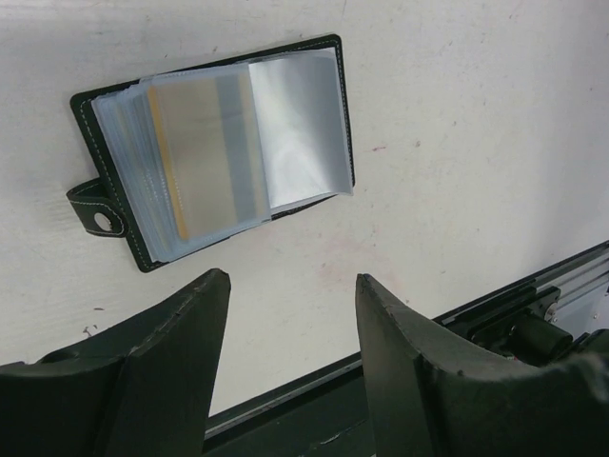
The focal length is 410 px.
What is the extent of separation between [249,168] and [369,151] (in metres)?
0.104

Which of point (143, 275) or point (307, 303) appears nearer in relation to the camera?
point (143, 275)

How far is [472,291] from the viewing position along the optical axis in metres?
0.466

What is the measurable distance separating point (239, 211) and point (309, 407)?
223mm

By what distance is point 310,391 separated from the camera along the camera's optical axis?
37.3 centimetres

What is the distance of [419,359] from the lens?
73mm

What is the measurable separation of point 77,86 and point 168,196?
0.223 ft

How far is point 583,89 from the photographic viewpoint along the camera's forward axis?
1.433 feet

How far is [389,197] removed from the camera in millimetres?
337

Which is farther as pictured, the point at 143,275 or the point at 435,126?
the point at 435,126

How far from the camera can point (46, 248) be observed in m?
0.213

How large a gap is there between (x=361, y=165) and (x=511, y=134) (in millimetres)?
185

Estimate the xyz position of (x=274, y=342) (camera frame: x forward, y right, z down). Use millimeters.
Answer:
(326, -24, 90)

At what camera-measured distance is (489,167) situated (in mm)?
396

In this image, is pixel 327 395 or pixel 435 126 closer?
pixel 435 126

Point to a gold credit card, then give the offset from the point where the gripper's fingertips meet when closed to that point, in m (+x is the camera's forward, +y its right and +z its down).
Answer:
[207,156], offset (0.080, -0.048, -0.059)

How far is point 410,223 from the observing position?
36.2 cm

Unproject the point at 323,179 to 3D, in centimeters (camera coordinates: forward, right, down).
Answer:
(27.7, 1.3, -3.3)
